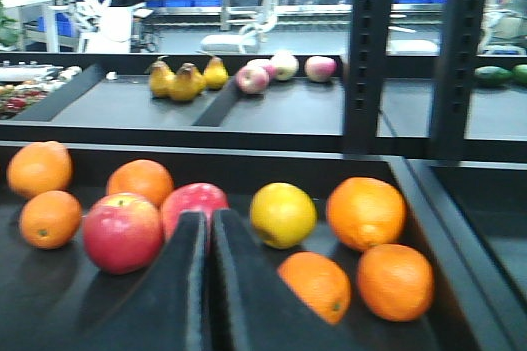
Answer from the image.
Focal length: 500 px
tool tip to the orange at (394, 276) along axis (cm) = 30
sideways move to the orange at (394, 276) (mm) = 183 right
